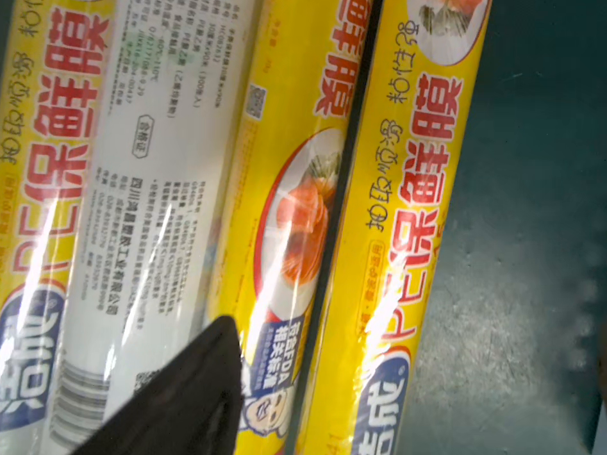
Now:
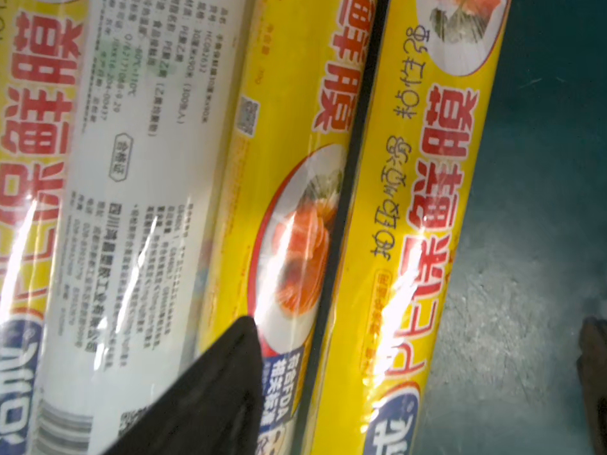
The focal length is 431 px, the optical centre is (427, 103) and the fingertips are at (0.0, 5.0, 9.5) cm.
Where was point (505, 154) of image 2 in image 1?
[490, 142]
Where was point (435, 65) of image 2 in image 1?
[424, 56]
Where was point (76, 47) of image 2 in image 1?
[102, 40]
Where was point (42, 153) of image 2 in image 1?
[69, 136]
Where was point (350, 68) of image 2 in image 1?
[348, 60]
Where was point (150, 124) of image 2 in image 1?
[170, 107]
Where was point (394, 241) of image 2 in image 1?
[387, 214]
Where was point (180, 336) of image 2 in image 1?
[190, 306]
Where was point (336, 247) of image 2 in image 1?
[334, 223]
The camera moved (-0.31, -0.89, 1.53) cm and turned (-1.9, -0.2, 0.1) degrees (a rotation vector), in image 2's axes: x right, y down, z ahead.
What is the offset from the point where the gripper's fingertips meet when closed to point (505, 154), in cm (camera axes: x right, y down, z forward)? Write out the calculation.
Match in image 1: (490, 142)
Lens distortion: small
With the camera's turn undone = (490, 142) rotated by (1.9, 0.2, -0.1) degrees = (491, 128)
Disparity in y = 128 - 154 = -26 px
Pixels from centre = 128 - 103 = 25 px
Depth = (focal length × move down - pixels from centre × move ahead) / disparity = (431 × (-0.89) - 25 × 1.53) / (-26) = (-383.59 - 38.25) / (-26) = -421.84 / (-26) = 16.2 cm
Right of the camera = (x - centre x) × depth / focal length = (505 - 427) × 16.2 / 431 = 2.9 cm
Down from the camera = (y - centre y) × depth / focal length = (154 - 103) × 16.2 / 431 = 1.9 cm
Offset = (right, down, depth) - fingertips = (2.9, 1.9, 16.2) - (0.0, 5.0, 9.5) = (2.9, -3.1, 6.7) cm
If I closed now, would that point be between the fingertips? no
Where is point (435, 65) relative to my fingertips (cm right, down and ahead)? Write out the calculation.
Match in image 1: (424, 56)
Lens distortion: small
With the camera's turn undone = (424, 56) rotated by (1.9, 0.2, -0.1) degrees = (425, 41)
Disparity in y = 41 - 65 = -24 px
Pixels from centre = 41 - 103 = -62 px
Depth = (focal length × move down - pixels from centre × move ahead) / disparity = (431 × (-0.89) - (-62) × 1.53) / (-24) = (-383.59 - (-94.86)) / (-24) = -288.73 / (-24) = 12.0 cm
Right of the camera = (x - centre x) × depth / focal length = (435 - 427) × 12.0 / 431 = 0.2 cm
Down from the camera = (y - centre y) × depth / focal length = (65 - 103) × 12.0 / 431 = -1.1 cm
Offset = (right, down, depth) - fingertips = (0.2, -1.1, 12.0) - (0.0, 5.0, 9.5) = (0.2, -6.1, 2.5) cm
If I closed now, would that point be between the fingertips? no
